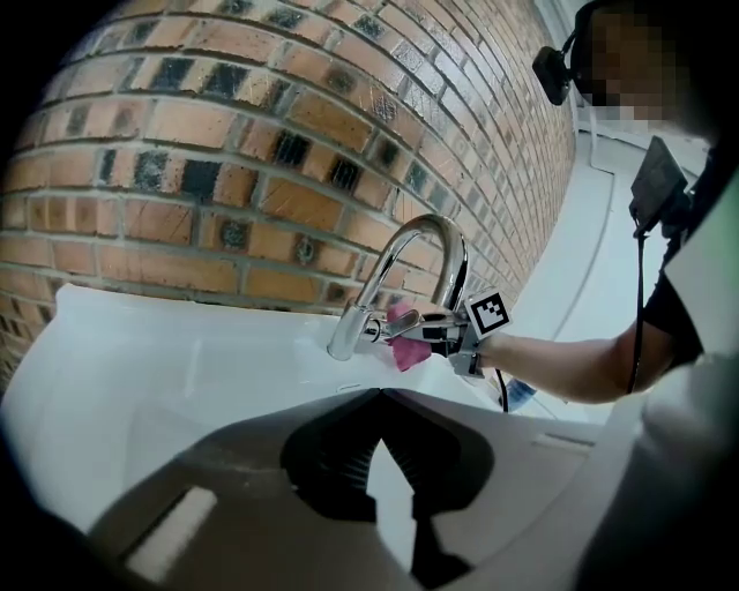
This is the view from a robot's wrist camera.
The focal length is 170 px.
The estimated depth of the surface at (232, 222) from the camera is 6.9 inches.
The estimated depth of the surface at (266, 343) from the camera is 9.4 inches.
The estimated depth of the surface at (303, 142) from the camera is 6.5 inches.
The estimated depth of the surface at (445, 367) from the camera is 17.0 inches.
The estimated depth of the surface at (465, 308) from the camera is 10.1 inches.
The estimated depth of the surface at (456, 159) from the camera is 10.7 inches.
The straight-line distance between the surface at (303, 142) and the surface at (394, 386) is 16.2 inches.
